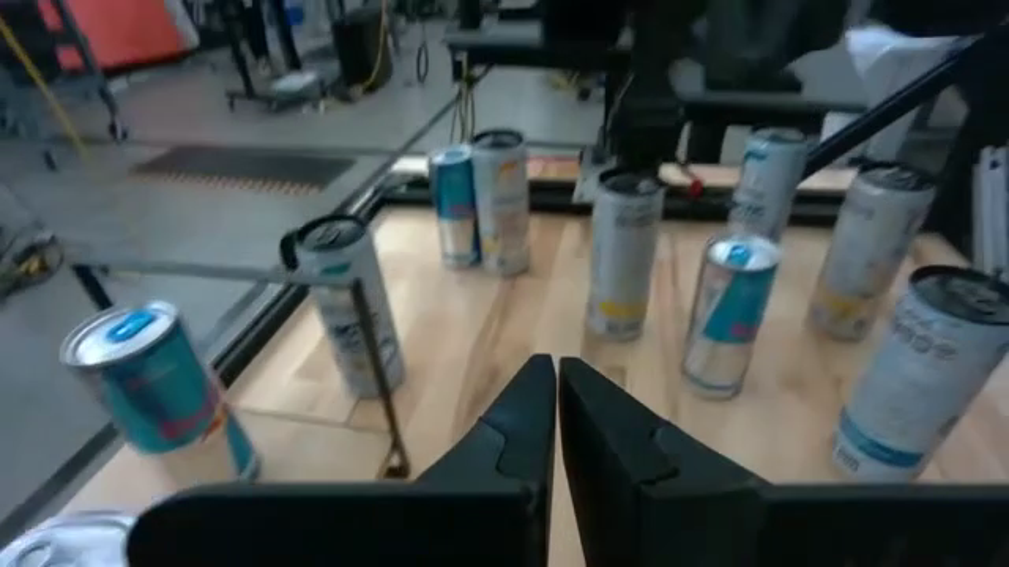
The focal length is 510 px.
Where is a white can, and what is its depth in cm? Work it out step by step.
Position in the image: (498, 144)
Edges: (498, 129), (505, 275)
Span in pixels = √((505 - 498)² + (275 - 129)²) = 146 px
Physical span ≈ 16.0 cm
Distance = focal length · physical span / span in pixels = 510 · 16.0 / 146 = 55.9 cm
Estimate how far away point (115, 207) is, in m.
2.758
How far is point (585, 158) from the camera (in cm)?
80.5
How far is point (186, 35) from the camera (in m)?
4.658
